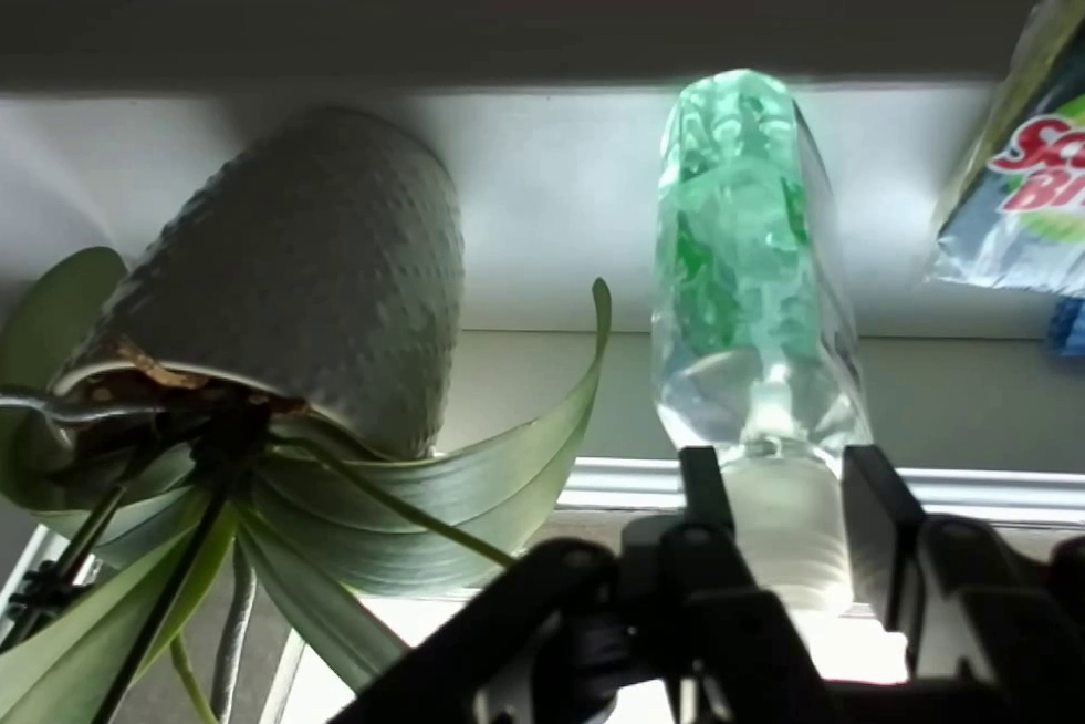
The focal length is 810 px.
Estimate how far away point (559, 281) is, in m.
0.282
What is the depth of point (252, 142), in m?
0.247
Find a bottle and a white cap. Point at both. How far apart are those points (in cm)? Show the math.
Bottle: pixel (760, 400), depth ≈ 17.4 cm
White cap: pixel (785, 490), depth ≈ 16.6 cm
Difference across the image ≈ 1.9 cm
Depth difference = 17.4 - 16.6 = 0.8 cm
Total distance = sqrt(difference across the image^2 + depth difference^2) = sqrt(1.9^2 + 0.8^2) = 2.1 cm
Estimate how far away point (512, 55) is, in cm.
22.8
